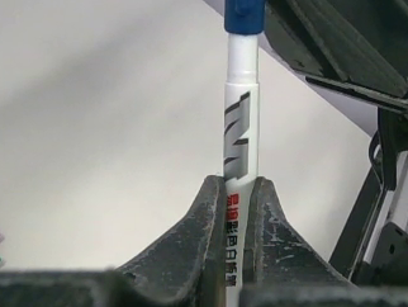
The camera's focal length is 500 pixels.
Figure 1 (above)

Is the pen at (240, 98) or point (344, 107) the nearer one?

the pen at (240, 98)

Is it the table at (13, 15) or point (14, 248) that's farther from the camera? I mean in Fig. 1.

the table at (13, 15)

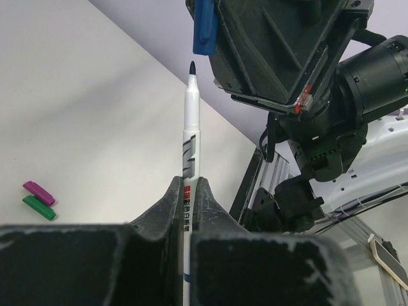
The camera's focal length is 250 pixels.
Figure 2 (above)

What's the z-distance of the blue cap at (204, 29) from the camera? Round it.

11 cm

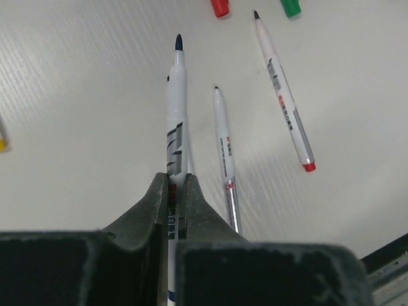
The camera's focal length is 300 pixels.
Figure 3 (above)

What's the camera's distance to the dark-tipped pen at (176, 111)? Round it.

13 cm

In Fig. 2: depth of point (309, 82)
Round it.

16 cm

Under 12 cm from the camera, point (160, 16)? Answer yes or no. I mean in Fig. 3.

no

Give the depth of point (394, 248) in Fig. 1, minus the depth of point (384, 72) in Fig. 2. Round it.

35 cm

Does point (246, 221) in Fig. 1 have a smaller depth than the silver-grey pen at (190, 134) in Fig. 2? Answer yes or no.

yes

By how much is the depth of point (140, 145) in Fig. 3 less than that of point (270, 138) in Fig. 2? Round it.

5 cm

